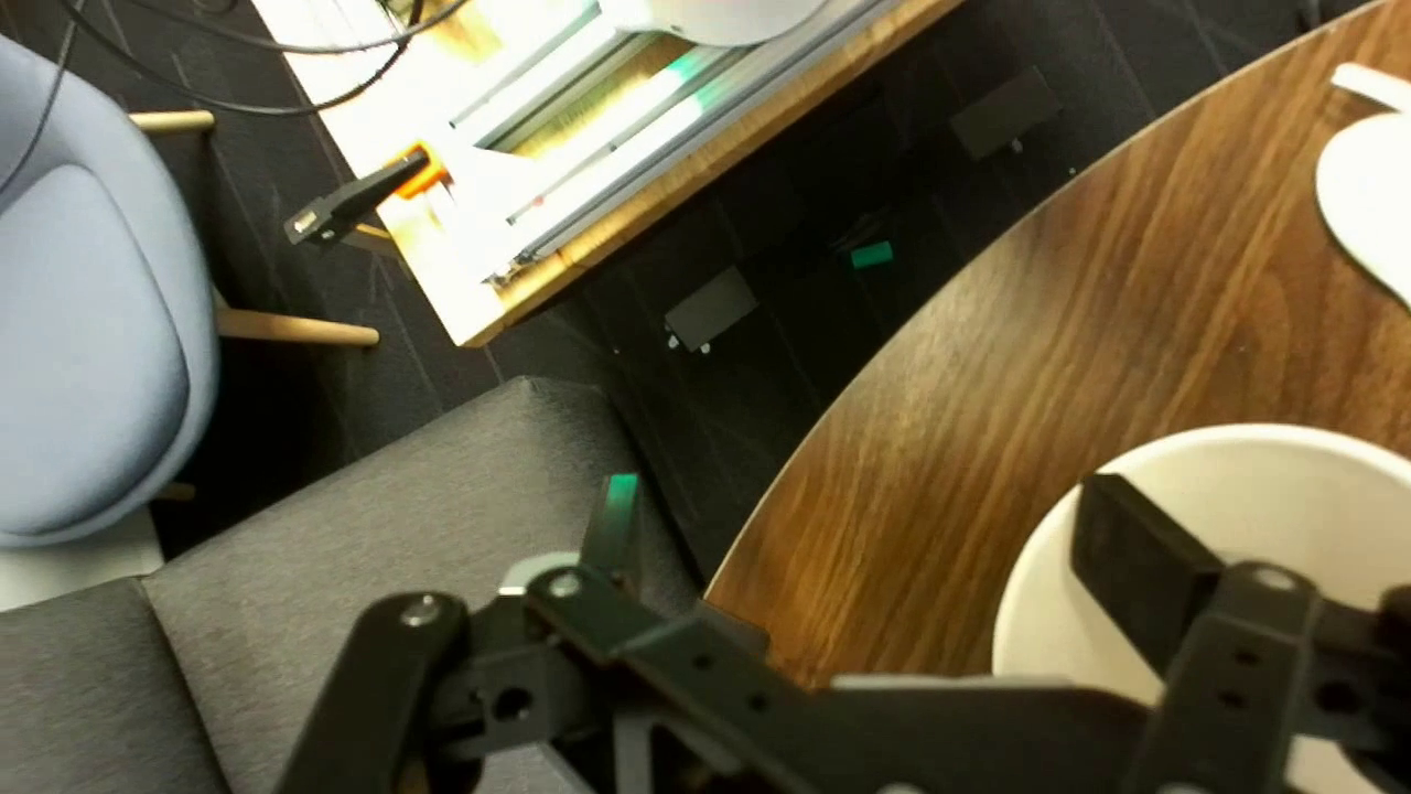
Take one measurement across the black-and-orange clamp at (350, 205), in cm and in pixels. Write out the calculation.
Actual size ≈ 10.7 cm
Edges: (290, 241), (435, 157)
Size in the image = √((435 - 290)² + (241 - 157)²) = 168 px
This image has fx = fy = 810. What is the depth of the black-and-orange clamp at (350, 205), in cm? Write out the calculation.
Depth = focal length · actual size / size in the image = 810 · 10.7 / 168 = 51.6 cm
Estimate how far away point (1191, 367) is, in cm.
23.4
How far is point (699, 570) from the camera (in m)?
1.243
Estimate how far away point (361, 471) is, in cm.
102.6
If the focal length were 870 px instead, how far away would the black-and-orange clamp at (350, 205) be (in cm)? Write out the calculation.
Depth = focal length · actual size / size in the image = 870 · 10.7 / 168 = 55.4 cm
